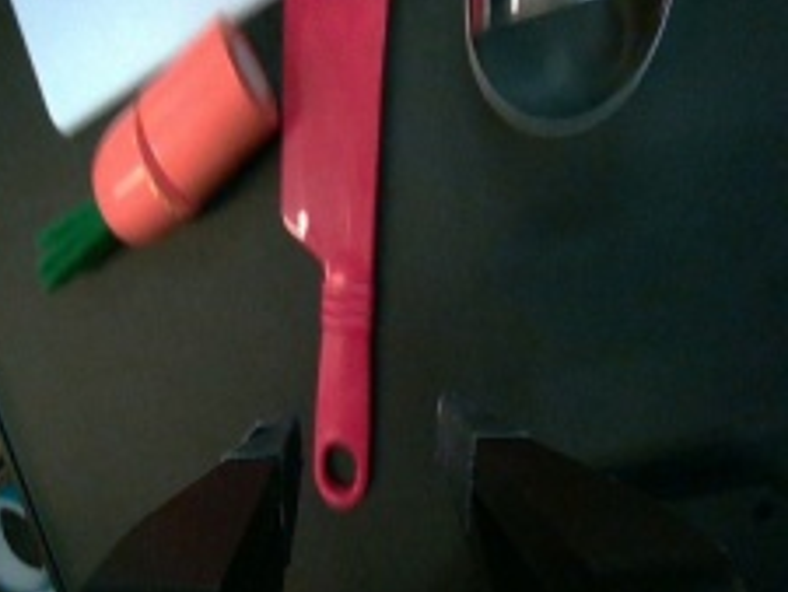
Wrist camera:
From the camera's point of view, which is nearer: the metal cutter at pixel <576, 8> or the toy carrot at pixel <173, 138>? That's the metal cutter.
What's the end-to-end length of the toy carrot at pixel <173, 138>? I'd say 4.8 inches.
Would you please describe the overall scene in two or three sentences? Several kitchen-style items lie on a dark surface, including a pinkish-red plastic knife, an orange toy carrot piece with a green top, part of a pale flat object and part of a curved metallic object. The dark jaws of a gripper reach in from the bottom of the view, on either side of the knife's handle.
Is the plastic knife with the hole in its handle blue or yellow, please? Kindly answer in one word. Neither
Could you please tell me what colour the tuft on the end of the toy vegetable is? Green
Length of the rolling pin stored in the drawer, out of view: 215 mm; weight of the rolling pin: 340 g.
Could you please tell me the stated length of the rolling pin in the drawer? 215 mm
